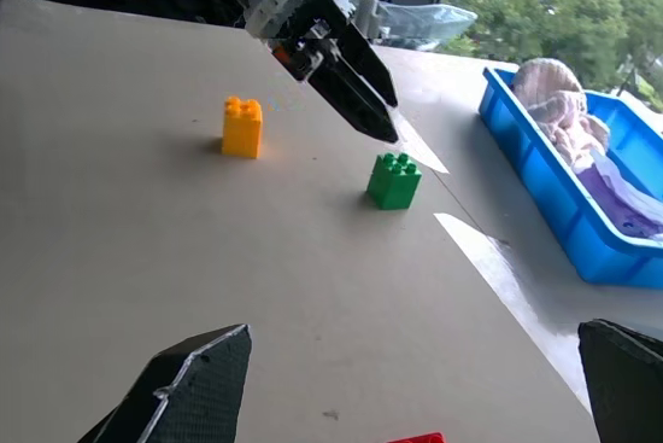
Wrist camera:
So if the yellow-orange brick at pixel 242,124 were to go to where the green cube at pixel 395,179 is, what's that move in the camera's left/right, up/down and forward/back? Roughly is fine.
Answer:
right 5 inches / down 2 inches / forward 0 inches
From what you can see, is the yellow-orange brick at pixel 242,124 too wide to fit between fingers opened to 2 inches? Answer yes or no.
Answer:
no
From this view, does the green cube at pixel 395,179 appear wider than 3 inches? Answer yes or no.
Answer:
no
